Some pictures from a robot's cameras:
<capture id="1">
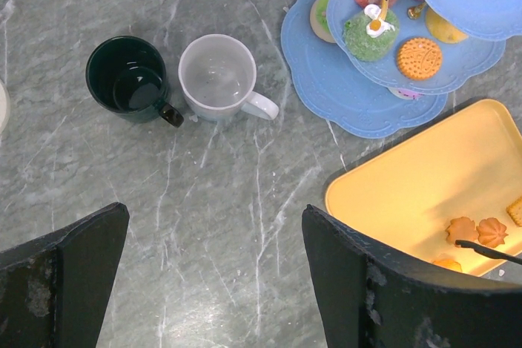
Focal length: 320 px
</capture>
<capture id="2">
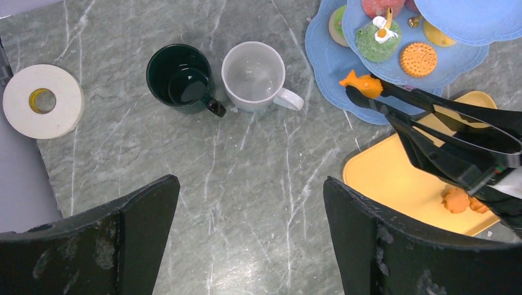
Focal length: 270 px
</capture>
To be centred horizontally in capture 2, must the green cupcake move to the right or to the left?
Left

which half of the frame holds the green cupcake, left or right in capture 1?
Right

